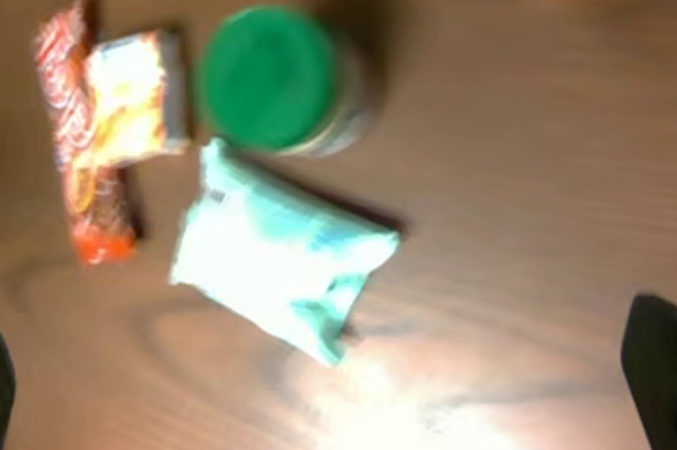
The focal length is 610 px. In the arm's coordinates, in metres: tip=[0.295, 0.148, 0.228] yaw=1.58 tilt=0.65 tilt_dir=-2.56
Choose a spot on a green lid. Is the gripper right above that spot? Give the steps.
Green lid: pixel (270, 72)
Spot straight below the gripper: (479, 253)
Error right in the image ≈ -0.076 m
Error up in the image ≈ 0.082 m
Image right, in the arm's axes = (cos(yaw), sin(yaw)) = (cos(1.58), sin(1.58)) = (-0.009, 1.000)
Image up, in the arm's axes = (-sin(yaw), cos(yaw)) = (-1.000, -0.009)
Move = error right · image right + error up · image up = -0.076 · (-0.009, 1.000) + 0.082 · (-1.000, -0.009) = (-0.081, -0.077) m
Target = tip + move = (0.295, 0.148) + (-0.081, -0.077) = (0.214, 0.071) m
Distance to move = √((-0.081)² + (-0.077)²) = 0.112 m
Lined up (within 0.02 m)? 0.112 ≥ 0.02, so no
